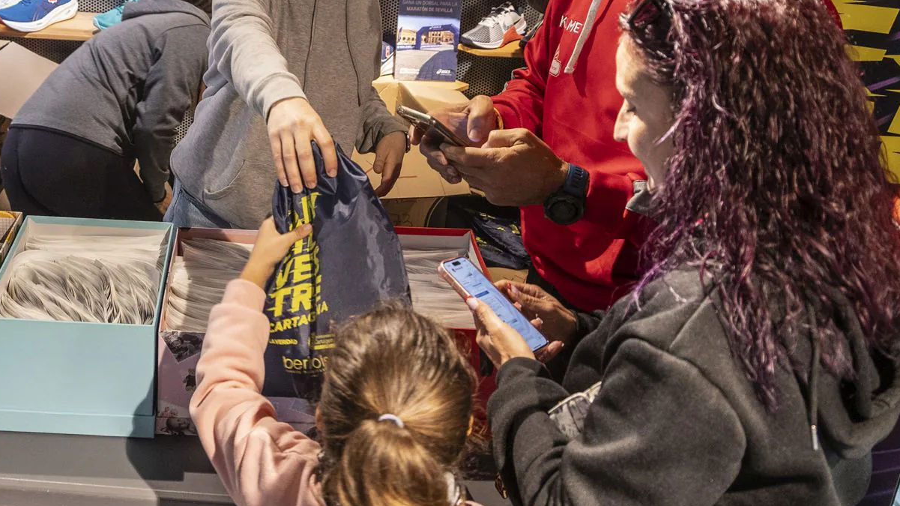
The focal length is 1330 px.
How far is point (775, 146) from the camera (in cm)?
122.3
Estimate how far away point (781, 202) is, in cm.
122.4
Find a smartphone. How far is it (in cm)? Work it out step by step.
Position in the image: (488, 297)
Opposite edges: (443, 261), (546, 344)
Apparent span = sqrt((546 - 443)^2 + (344 - 261)^2) = 132 px
True span: about 16.1 cm
Distance from the camera = focal length * true span / apparent span = 1330 * 16.1 / 132 = 162.2 cm
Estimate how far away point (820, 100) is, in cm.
122.4
